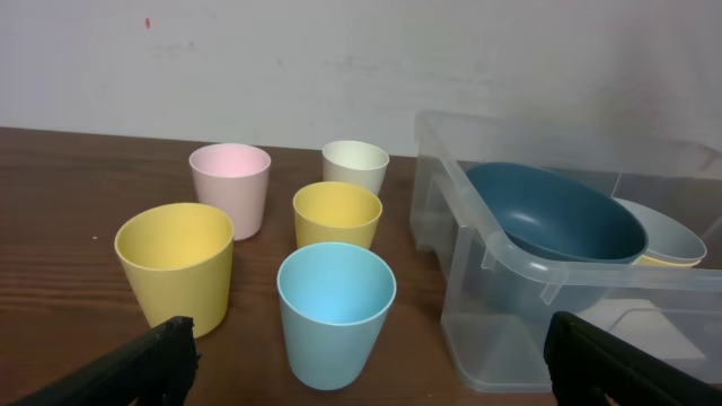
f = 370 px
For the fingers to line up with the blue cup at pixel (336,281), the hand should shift 2.0 cm left.
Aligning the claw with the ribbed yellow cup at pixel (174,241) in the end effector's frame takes 15.2 cm left and 8.4 cm down.
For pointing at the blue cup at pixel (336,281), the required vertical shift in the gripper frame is down.
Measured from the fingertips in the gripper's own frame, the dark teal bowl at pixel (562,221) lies 21.8 cm right, 12.1 cm down and 28.0 cm forward.
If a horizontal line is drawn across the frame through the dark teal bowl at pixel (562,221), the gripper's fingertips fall below it.
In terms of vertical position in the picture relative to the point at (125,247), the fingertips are further down.
